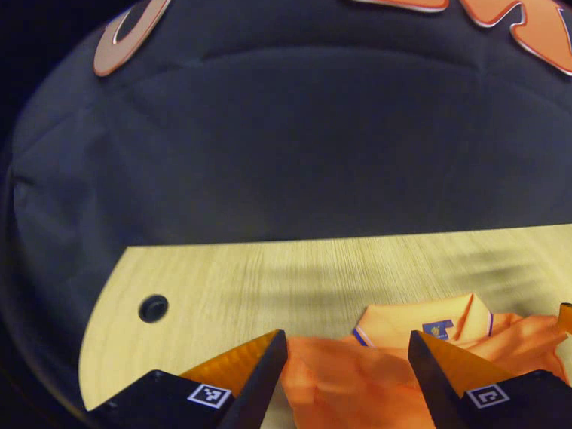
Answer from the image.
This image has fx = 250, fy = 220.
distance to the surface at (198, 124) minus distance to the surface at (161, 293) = -97 mm
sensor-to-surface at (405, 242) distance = 378 mm
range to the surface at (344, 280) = 334 mm
